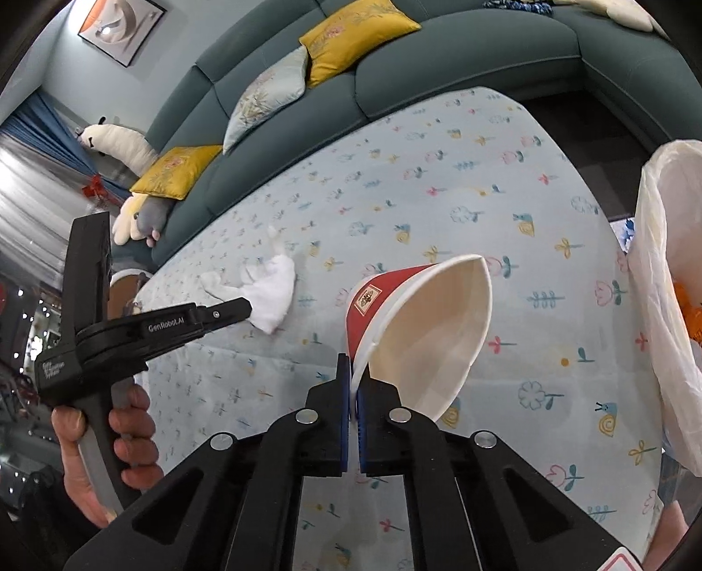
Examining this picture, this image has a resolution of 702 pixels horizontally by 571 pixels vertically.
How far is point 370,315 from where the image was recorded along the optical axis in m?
0.112

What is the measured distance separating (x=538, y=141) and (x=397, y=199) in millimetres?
148

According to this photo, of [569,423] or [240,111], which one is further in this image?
[240,111]

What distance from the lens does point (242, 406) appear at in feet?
0.791

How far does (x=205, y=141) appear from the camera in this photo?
1244 millimetres

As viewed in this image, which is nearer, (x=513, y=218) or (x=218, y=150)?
(x=513, y=218)

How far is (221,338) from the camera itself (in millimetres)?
313

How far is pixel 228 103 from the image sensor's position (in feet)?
3.587

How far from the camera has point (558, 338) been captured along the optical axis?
0.398 ft

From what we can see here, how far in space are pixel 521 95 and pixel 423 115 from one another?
56.0cm

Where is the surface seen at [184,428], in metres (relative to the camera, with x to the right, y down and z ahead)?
(-0.228, 0.193, 0.286)

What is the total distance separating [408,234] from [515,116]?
18.0 centimetres

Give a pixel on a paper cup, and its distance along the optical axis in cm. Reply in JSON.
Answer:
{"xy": [422, 325], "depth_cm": 14.3}

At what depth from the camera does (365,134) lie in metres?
0.332

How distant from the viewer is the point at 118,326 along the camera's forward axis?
0.103 metres

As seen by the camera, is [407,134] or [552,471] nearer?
[552,471]

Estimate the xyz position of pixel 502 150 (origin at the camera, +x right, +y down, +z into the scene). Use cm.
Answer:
(13.5, -12.3, 19.7)

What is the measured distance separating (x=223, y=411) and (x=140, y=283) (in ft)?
4.755

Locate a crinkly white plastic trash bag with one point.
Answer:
[660, 272]
